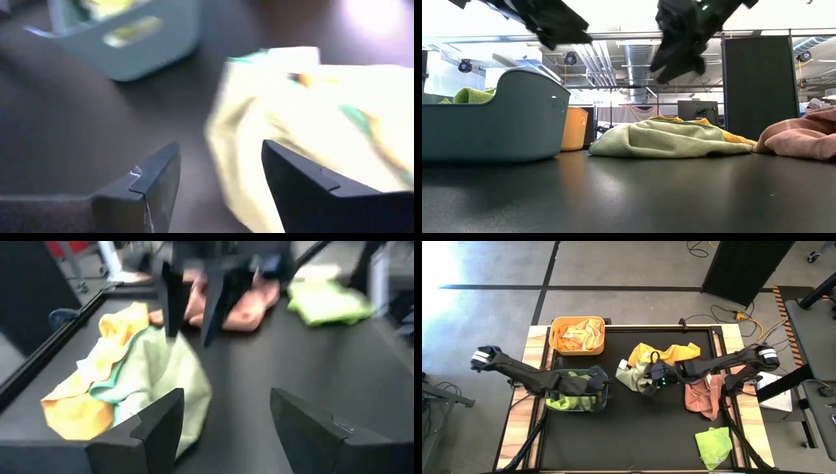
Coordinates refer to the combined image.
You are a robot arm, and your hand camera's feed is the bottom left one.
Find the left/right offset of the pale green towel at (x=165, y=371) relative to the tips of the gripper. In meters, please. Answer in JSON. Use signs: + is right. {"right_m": -0.077}
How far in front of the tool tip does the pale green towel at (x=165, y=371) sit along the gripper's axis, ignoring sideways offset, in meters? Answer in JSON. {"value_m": 0.197}
